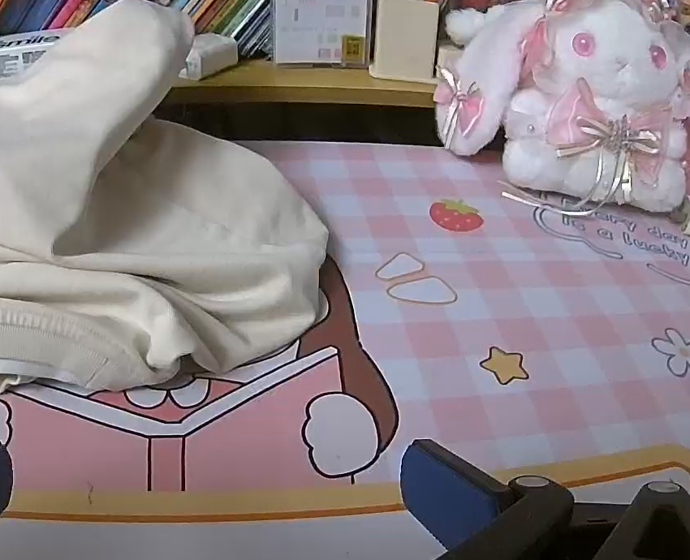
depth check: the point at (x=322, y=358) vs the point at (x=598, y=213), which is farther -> the point at (x=598, y=213)
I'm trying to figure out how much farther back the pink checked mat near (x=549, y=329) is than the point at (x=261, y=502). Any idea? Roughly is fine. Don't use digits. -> four inches
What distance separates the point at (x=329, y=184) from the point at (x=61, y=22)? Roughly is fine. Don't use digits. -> eleven inches
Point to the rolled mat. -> not in the image
